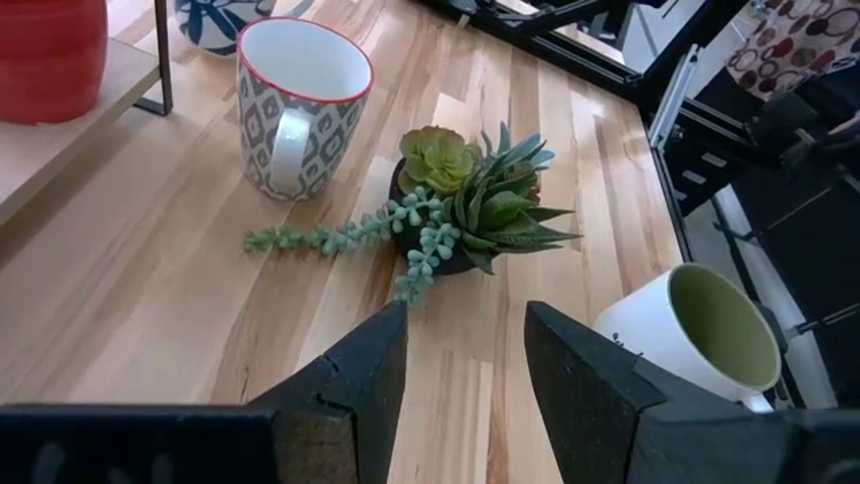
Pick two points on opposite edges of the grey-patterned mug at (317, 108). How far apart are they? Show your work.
Actual size: about 7.6 cm
Endpoints: (239, 108), (362, 108)
Size in the image = 362 - 239 = 123 px
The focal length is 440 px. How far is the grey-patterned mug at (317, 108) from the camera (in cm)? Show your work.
Depth = focal length * actual size / size in the image = 440 * 7.6 / 123 = 27.2 cm
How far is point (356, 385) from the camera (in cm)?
6.4
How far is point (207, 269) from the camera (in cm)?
27.8
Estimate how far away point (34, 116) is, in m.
0.24
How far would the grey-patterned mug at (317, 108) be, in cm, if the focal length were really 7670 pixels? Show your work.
Depth = focal length * actual size / size in the image = 7670 * 7.6 / 123 = 473.9 cm
